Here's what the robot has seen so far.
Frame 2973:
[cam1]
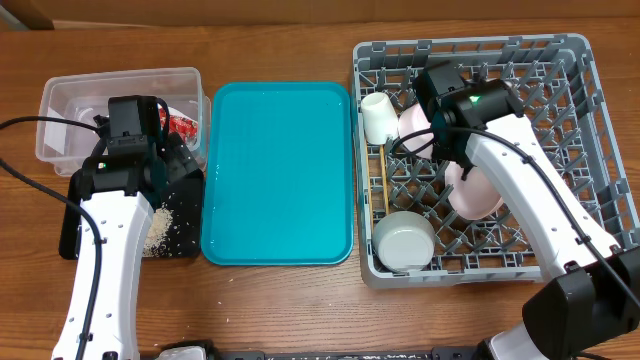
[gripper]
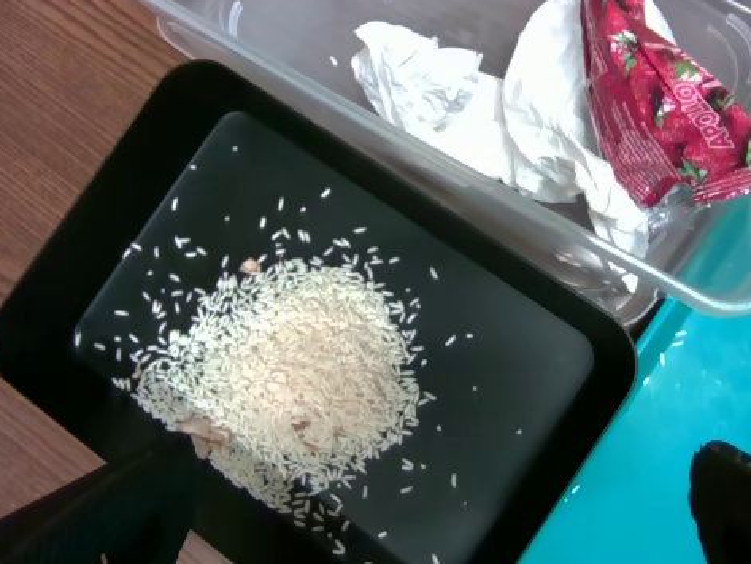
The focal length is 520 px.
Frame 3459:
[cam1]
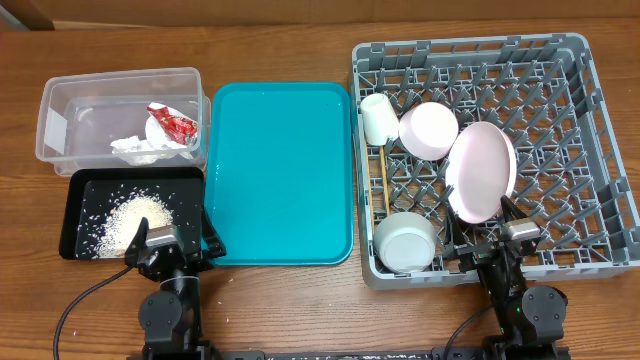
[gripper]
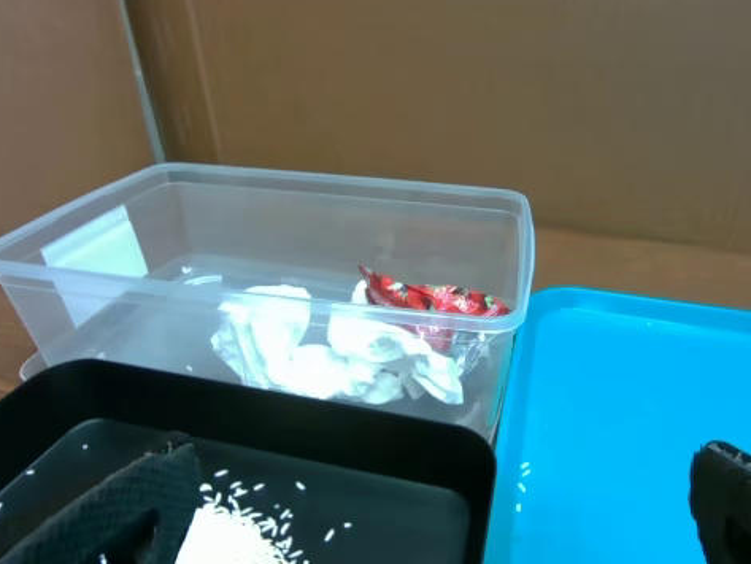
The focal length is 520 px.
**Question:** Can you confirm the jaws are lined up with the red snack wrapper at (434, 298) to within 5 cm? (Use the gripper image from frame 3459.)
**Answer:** no

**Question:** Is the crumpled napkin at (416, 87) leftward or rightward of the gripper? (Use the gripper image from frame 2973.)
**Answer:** left

